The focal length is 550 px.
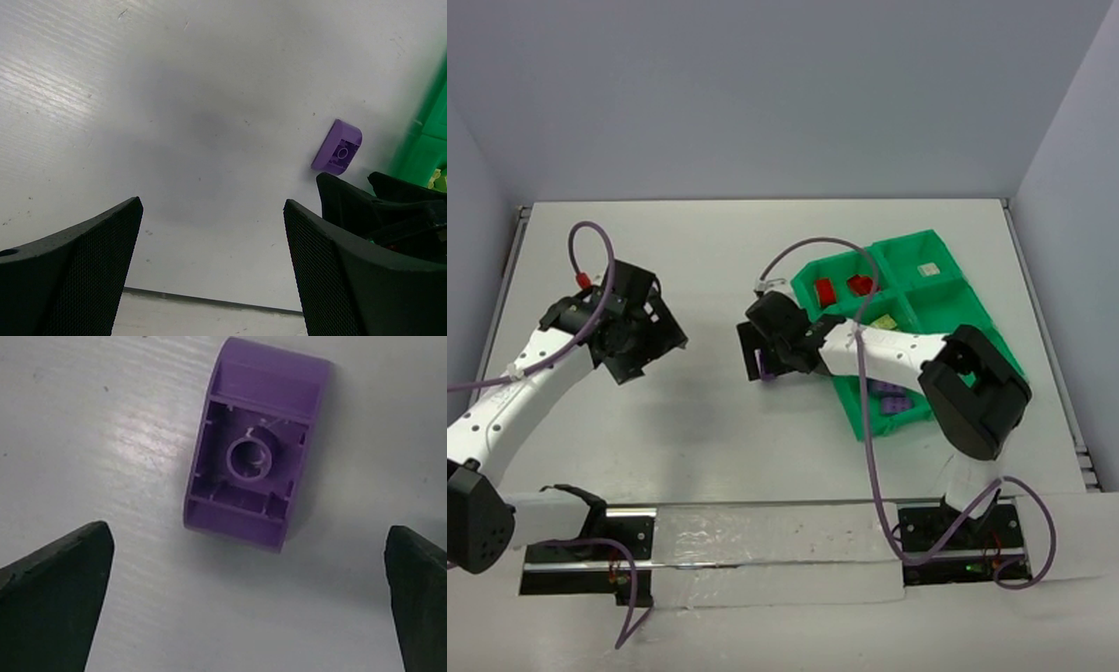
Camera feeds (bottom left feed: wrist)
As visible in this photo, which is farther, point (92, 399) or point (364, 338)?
point (92, 399)

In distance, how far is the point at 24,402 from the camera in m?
0.18

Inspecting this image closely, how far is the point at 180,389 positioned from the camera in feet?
0.57

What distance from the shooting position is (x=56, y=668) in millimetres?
117

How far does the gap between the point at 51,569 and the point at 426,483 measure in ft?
0.37

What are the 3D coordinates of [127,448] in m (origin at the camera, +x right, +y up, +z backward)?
(-0.031, 0.019, -0.183)

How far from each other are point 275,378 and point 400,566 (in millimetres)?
62

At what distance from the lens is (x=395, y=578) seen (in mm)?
135

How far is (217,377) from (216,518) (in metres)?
0.04

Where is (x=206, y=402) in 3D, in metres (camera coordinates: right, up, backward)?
(-0.005, 0.028, -0.152)

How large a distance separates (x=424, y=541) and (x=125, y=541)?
0.10m

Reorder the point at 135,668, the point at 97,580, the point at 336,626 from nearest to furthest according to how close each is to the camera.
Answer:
the point at 97,580
the point at 336,626
the point at 135,668

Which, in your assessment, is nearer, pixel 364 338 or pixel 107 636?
pixel 364 338

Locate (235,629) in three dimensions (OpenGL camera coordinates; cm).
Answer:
(0.5, -4.4, -19.6)

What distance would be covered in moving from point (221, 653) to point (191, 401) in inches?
3.56

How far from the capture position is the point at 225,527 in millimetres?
166

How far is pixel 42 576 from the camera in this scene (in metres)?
0.11

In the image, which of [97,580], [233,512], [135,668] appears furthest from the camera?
[135,668]

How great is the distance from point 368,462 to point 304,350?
0.04 metres

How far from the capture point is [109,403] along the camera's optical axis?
17.9 cm

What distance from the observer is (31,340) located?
0.18 meters

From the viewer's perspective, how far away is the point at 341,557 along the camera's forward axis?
7.08 inches

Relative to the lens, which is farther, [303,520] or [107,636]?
[107,636]
